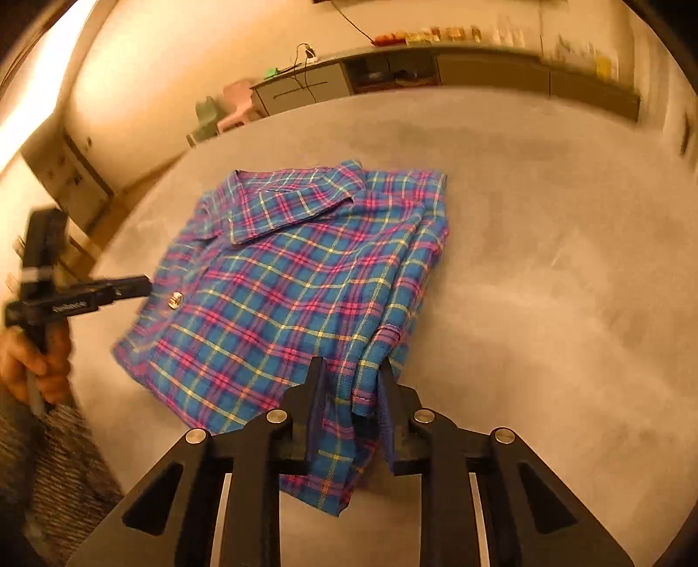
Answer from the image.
Input: Work out how far the surface at [300, 395] is from the shirt @ [284, 284]. Give it in millimetres.
Output: 89
Input: Work out how far the surface at [408, 369] is from the surface at [323, 458]. Give it in millimetres.
Output: 63
Input: Work out how far the surface at [399, 447] is from the surface at [259, 362]. Give it in millimetres.
Output: 93
Input: Work out how far the surface at [323, 207] is from the surface at [327, 464]. Give it in millimetres.
Output: 167
Input: Which would the camera see as farther away: the surface at [300, 395] or the shirt @ [284, 284]?
Output: shirt @ [284, 284]
Input: In this picture, how far from the camera is the surface at [259, 362], in millimetres?
Output: 135
Input: In this picture, how far from the camera is the surface at [399, 447], in millimetres?
Output: 65
Input: Estimate how far from the lens the surface at [323, 458] is. Give it in millimetres.
Output: 97
